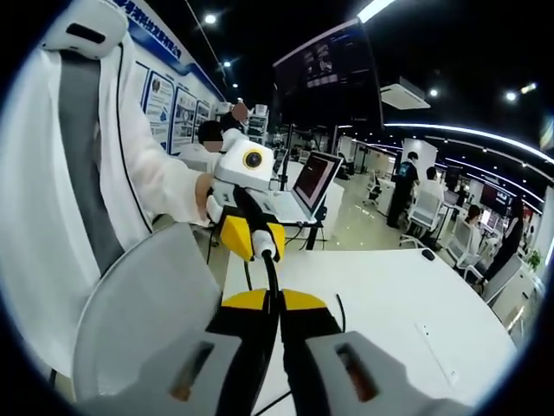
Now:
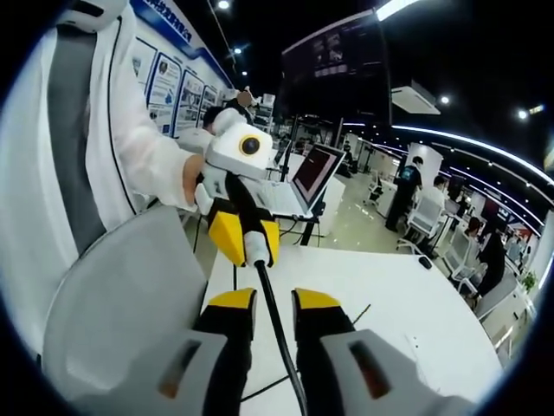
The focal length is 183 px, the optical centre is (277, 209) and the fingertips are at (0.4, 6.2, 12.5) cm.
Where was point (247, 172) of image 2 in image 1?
[252, 185]
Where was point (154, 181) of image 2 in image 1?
[167, 200]
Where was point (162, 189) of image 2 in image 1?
[175, 207]
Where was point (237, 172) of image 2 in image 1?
[244, 185]
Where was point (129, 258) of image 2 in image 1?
[149, 274]
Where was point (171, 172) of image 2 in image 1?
[184, 191]
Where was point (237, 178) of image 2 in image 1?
[244, 191]
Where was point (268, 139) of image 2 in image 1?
[270, 153]
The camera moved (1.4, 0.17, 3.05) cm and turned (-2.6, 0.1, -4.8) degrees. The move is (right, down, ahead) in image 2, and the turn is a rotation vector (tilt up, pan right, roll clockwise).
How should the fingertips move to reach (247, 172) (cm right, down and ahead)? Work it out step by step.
In image 1: (252, 185)
Lens distortion: small
Corrected for the turn = (252, 185) rotated by (2.6, -0.1, 4.8) degrees = (254, 174)
Disparity in x = 254 - 247 = 7 px, too small to triangulate
Estimated depth ≈ 23.0 cm
Right of the camera = (x - centre x) · depth / focal length = (247 - 277) · 23.0 / 183 = -3.8 cm
Down from the camera = (y - centre y) · depth / focal length = (172 - 209) · 23.0 / 183 = -4.7 cm
From the fingertips = (right, down, depth) - fingertips = (-3.8, -4.7, 23.0) - (0.4, 6.2, 12.5) = (-4.2, -10.9, 10.5) cm
Is that point where the fingertips would close? no
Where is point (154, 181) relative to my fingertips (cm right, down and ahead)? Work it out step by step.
In image 1: (167, 200)
Lens distortion: too large to triangulate
Estimated depth ≈ 25.1 cm
Right of the camera ≈ -20.5 cm
Down from the camera ≈ -4.6 cm
From the fingertips = (right, down, depth) - fingertips = (-20.5, -4.6, 25.1) - (0.4, 6.2, 12.5) = (-20.9, -10.8, 12.6) cm
Is that point where the fingertips would close? no
